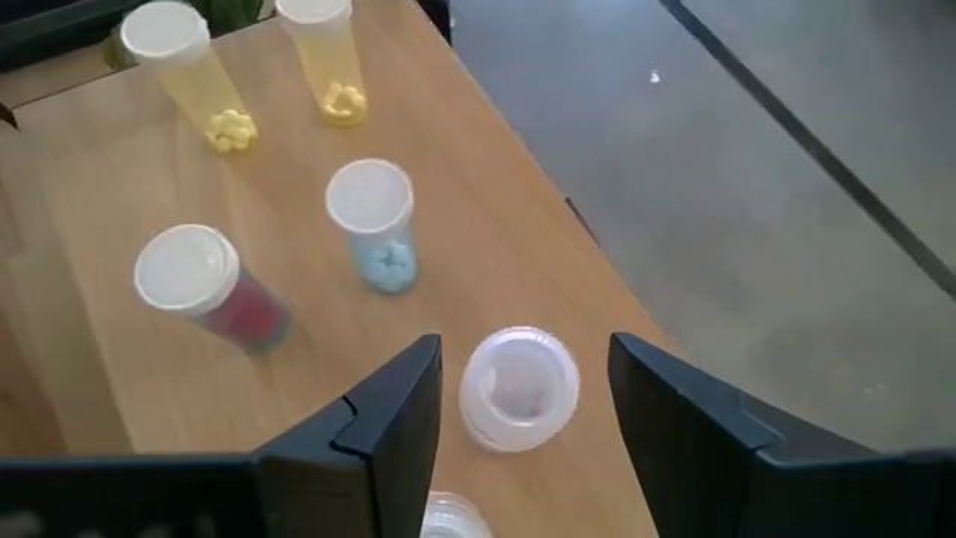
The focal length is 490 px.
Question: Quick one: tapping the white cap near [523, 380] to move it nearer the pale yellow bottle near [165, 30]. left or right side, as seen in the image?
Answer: right

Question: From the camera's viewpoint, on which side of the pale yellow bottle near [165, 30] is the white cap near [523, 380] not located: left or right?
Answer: left

